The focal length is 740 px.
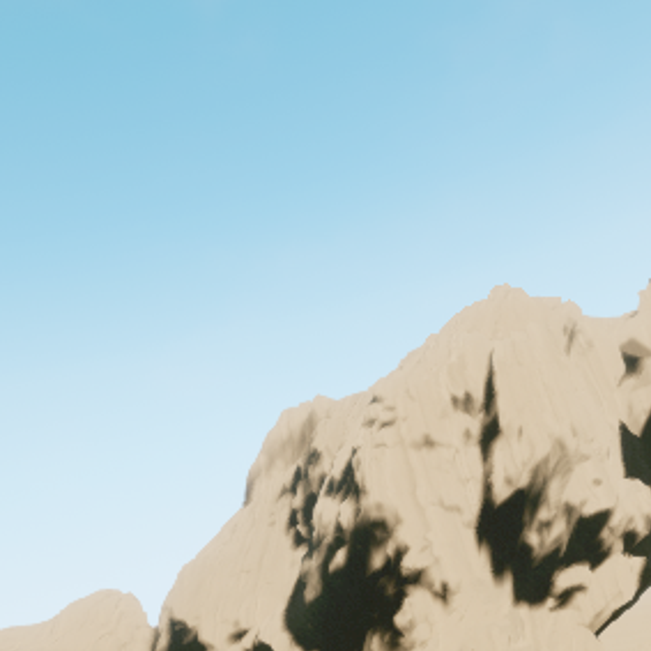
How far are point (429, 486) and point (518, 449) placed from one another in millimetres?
6368

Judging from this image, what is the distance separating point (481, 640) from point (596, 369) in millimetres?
26192

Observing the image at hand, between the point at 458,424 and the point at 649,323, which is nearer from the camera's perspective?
the point at 458,424

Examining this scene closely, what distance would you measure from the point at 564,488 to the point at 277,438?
2970 centimetres

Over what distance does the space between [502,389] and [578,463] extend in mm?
8761

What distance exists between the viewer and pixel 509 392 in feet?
167

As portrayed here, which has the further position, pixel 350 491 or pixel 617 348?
pixel 617 348

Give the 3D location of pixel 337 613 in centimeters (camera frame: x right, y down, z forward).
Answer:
(57, 1930, 5287)

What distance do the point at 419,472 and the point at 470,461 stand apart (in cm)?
390

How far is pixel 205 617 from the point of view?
6393 centimetres

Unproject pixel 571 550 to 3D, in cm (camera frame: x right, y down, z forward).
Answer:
(1757, 1598, 5681)

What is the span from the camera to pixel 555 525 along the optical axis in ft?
178

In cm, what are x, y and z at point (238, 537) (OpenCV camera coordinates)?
(-827, 1914, 6992)

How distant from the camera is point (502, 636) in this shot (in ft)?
165

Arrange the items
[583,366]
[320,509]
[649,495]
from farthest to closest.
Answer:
[583,366]
[649,495]
[320,509]

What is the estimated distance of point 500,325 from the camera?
71888 mm

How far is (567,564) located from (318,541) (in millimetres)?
17961

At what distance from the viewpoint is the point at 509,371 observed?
171ft

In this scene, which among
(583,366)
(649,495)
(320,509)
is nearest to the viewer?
(320,509)

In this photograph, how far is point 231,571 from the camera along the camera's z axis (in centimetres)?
6603

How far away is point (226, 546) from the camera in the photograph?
70.0 m

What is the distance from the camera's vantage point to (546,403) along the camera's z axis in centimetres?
5181

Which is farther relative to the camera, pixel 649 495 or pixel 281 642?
pixel 649 495
